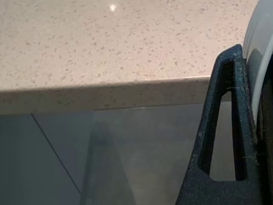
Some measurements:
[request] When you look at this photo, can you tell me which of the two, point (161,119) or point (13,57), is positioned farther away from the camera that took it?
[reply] Point (161,119).
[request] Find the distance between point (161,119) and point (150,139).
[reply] Roughly 8.5 centimeters.
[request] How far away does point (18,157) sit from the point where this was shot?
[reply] Roughly 79.1 centimeters.
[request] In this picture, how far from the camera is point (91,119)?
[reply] Roughly 126.2 centimeters.
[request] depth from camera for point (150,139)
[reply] Roughly 133.3 centimeters.
